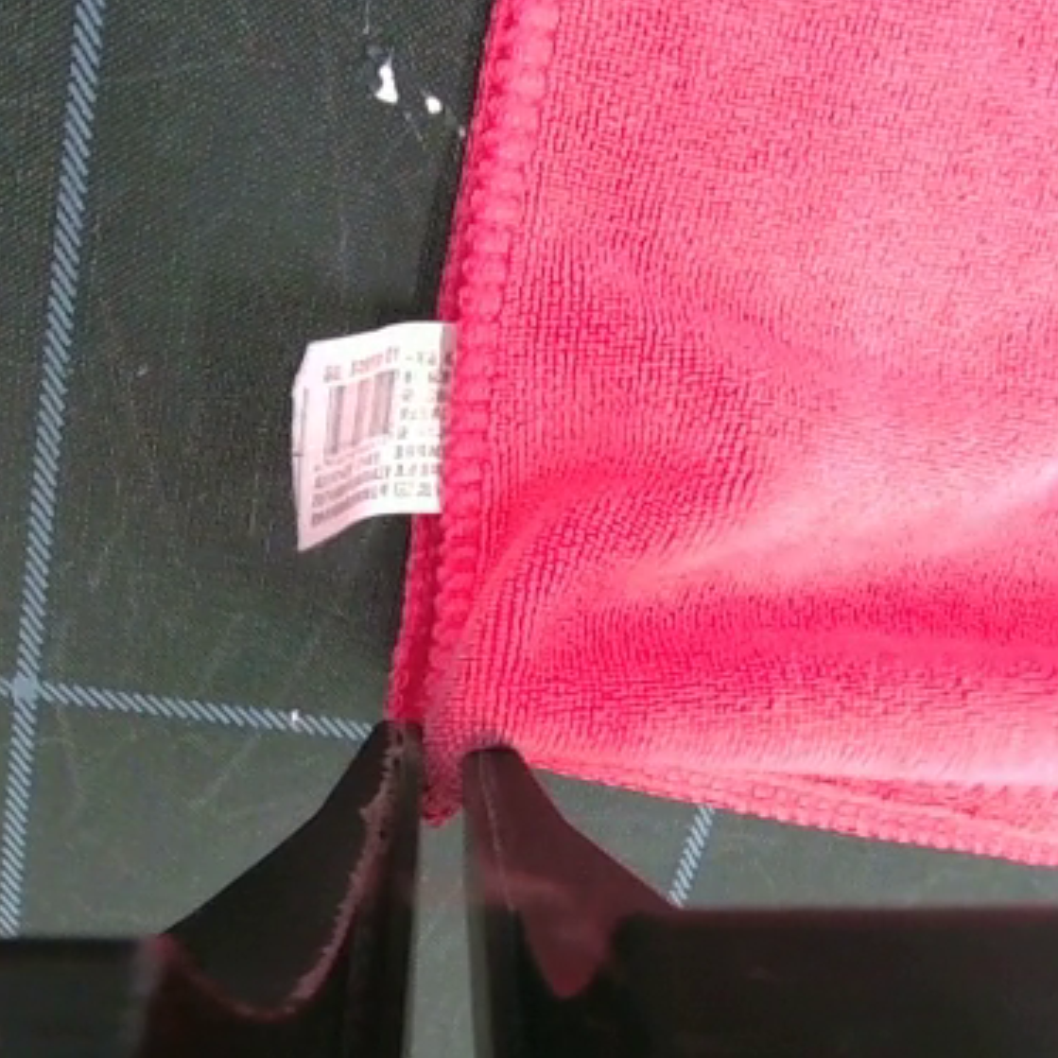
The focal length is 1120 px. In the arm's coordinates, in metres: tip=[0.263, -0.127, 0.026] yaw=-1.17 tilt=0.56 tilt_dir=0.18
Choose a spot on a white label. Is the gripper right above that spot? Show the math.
White label: pixel (370, 390)
Spot straight below the gripper: (428, 718)
Gap right in the image ≈ -0.007 m
Gap up in the image ≈ 0.047 m
Image right, in the arm's axes = (cos(yaw), sin(yaw)) = (cos(-1.17), sin(-1.17)) = (0.390, -0.921)
Image up, in the arm's axes = (-sin(yaw), cos(yaw)) = (0.921, 0.390)
Move = gap right × image right + gap up × image up = -0.007 × (0.390, -0.921) + 0.047 × (0.921, 0.390) = (0.041, 0.025) m
Target = tip + move = (0.263, -0.127) + (0.041, 0.025) = (0.304, -0.102) m
Length of the move = √(0.041² + 0.025²) = 0.048 m
Lined up (within 0.02 m)? 0.048 ≥ 0.02, so no
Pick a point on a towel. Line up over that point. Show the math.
Towel: pixel (906, 296)
Spot straight below the gripper: (428, 718)
Gap right in the image ≈ 0.063 m
Gap up in the image ≈ 0.059 m
Image right, in the arm's axes = (cos(yaw), sin(yaw)) = (cos(-1.17), sin(-1.17)) = (0.390, -0.921)
Image up, in the arm's axes = (-sin(yaw), cos(yaw)) = (0.921, 0.390)
Move = gap right × image right + gap up × image up = 0.063 × (0.390, -0.921) + 0.059 × (0.921, 0.390) = (0.079, -0.035) m
Target = tip + move = (0.263, -0.127) + (0.079, -0.035) = (0.342, -0.162) m
Length of the move = √(0.079² + (-0.035)²) = 0.086 m
Lined up already (within 0.02 m)? 0.086 ≥ 0.02, so no
